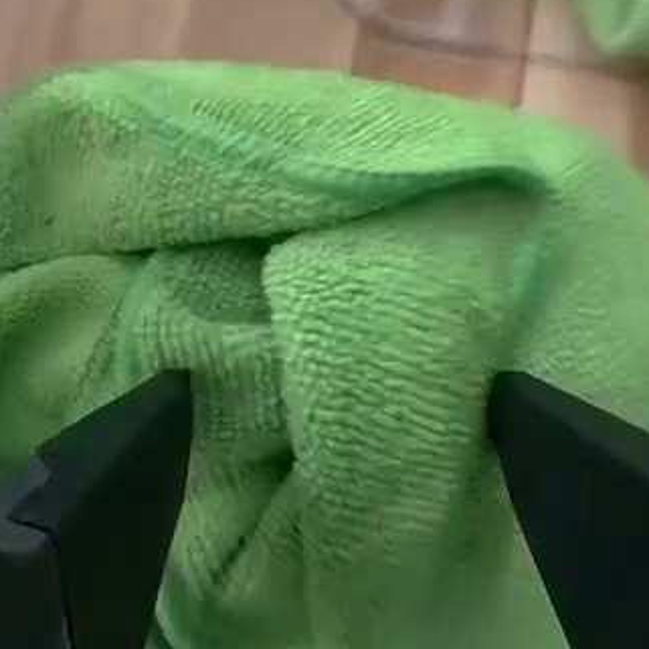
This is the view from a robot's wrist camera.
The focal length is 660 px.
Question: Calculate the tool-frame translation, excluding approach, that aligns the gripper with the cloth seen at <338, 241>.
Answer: 0.2 cm left, then 2.5 cm up

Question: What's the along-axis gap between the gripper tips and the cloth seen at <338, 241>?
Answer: 1.1 cm

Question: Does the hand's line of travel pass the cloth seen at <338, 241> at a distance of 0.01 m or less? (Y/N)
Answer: N

